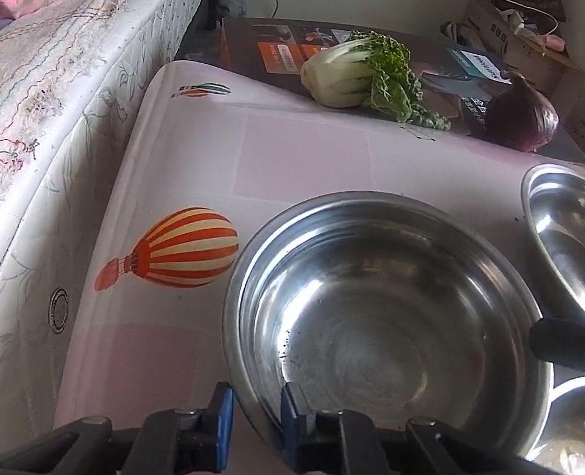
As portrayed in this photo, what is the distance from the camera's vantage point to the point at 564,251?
301mm

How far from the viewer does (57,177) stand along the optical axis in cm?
33.1

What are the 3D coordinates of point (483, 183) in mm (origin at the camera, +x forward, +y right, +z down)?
(338, 168, -51)

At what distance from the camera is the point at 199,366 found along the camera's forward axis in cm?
20.1

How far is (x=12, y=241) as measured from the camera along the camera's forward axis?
0.259 meters

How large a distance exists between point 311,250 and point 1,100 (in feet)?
0.854

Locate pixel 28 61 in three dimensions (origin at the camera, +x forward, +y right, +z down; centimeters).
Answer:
(29.7, -23.0, -16.9)

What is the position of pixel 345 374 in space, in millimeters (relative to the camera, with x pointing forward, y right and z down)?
(181, 25, 62)

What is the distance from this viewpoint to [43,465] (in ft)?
0.213

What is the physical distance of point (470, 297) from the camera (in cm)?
20.2

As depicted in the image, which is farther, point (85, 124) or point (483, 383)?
point (85, 124)

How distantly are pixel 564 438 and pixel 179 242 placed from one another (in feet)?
0.850

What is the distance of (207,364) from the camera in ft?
0.665

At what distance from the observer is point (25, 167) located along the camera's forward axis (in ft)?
0.819

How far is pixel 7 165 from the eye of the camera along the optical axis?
0.750 ft

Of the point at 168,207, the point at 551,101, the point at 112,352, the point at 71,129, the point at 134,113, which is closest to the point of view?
the point at 112,352

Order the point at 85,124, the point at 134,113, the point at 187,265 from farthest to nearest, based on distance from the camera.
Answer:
the point at 134,113, the point at 85,124, the point at 187,265

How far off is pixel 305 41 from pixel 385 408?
564 mm

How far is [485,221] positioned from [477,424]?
188mm

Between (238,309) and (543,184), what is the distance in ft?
0.911

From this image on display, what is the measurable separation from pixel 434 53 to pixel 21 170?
659 mm

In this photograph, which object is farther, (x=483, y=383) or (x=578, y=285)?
(x=578, y=285)
